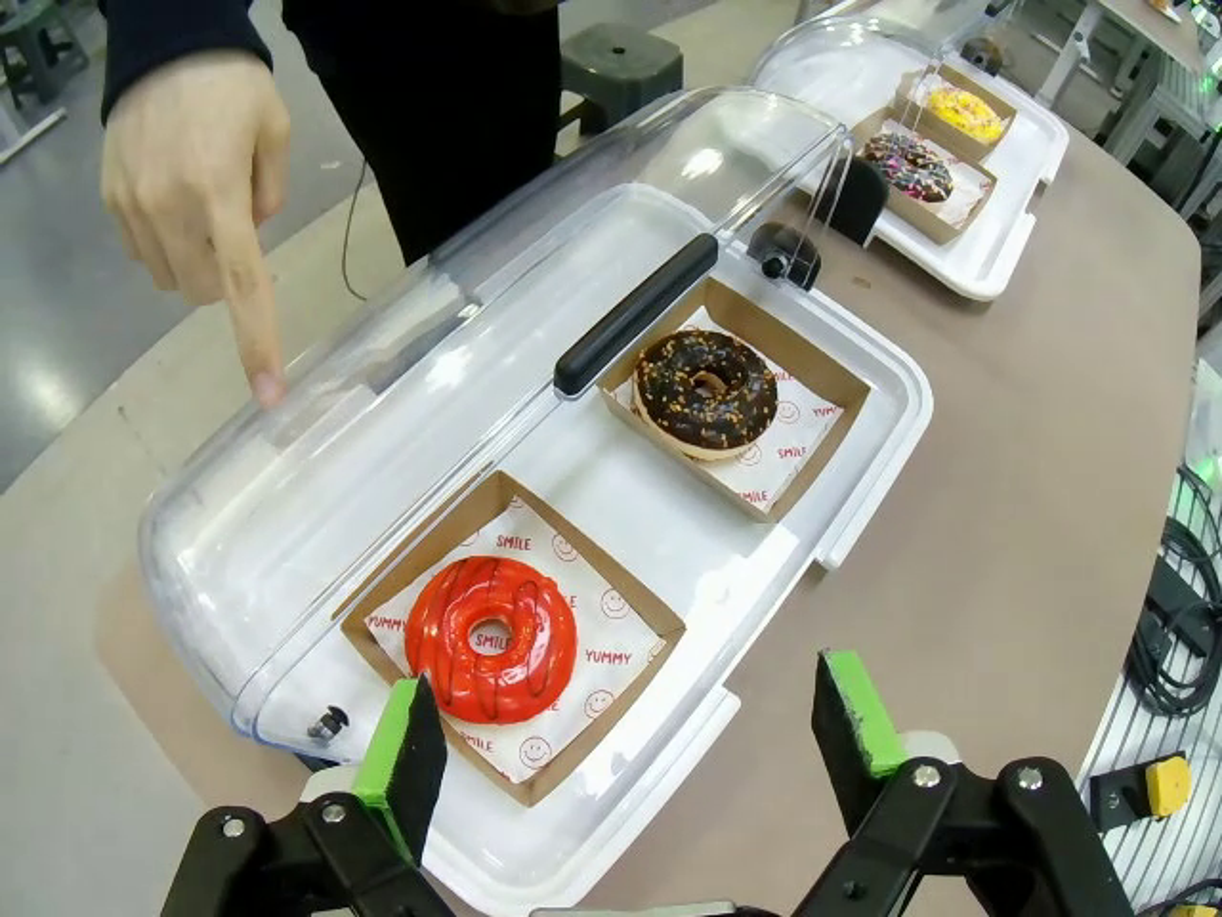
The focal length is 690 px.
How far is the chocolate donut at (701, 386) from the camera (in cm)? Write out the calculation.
True size: about 9.1 cm
Edges: (652, 345), (759, 435)
Apparent size = sqrt((759 - 652)^2 + (435 - 345)^2) = 140 px
Depth = focal length * true size / apparent size = 690 * 9.1 / 140 = 44.9 cm
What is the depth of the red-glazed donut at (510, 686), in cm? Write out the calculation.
True size: about 9.2 cm
Edges: (405, 639), (575, 639)
Apparent size = 575 - 405 = 170 px
Depth = focal length * true size / apparent size = 690 * 9.2 / 170 = 37.3 cm
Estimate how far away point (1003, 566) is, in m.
0.442
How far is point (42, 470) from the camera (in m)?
1.278
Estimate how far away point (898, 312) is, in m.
0.529
